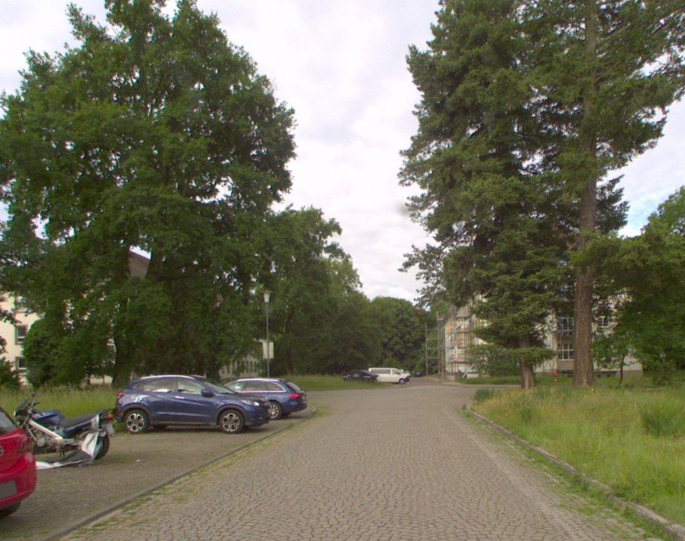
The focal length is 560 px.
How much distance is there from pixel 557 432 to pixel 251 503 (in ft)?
22.6

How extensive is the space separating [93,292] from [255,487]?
108 ft

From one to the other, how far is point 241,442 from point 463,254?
680 inches

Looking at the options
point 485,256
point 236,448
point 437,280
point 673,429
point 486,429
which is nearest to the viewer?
point 673,429

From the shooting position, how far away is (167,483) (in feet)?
27.6

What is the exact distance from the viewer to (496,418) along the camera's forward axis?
15.8 m

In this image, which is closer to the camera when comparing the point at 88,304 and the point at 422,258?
the point at 422,258

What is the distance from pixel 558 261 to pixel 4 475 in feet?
81.7

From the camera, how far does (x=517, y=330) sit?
83.6ft

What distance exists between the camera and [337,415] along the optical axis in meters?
21.6

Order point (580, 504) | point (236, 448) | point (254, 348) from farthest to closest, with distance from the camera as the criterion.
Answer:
point (254, 348), point (236, 448), point (580, 504)

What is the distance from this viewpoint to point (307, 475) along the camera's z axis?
8.06 meters

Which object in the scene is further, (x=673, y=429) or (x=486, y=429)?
(x=486, y=429)

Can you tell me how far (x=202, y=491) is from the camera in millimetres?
7305

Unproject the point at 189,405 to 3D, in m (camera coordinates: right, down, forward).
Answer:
(-4.10, 3.64, 15.32)

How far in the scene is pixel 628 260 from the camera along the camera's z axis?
1921cm

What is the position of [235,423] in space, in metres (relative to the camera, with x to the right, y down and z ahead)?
(-2.84, 4.11, 15.12)

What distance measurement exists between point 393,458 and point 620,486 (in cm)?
421

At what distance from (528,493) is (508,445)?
485 centimetres

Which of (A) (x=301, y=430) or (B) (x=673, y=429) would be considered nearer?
(B) (x=673, y=429)

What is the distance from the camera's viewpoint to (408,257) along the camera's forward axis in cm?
3248

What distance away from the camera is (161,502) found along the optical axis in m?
7.09

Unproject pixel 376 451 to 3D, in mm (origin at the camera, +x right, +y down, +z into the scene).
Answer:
(655, 3390, 10313)
